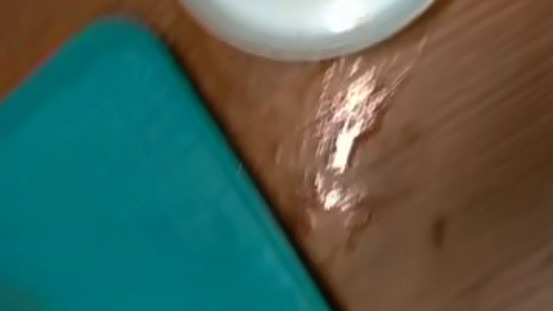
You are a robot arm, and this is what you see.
What's the distance from my viewpoint to point x=523, y=3?
=> 27.0 centimetres
Work out how far point x=51, y=242 is from the camera's viewpoint.
=> 37.5 centimetres
I'm wondering how far point x=51, y=242 is from point x=523, y=3.
=> 35.5 centimetres
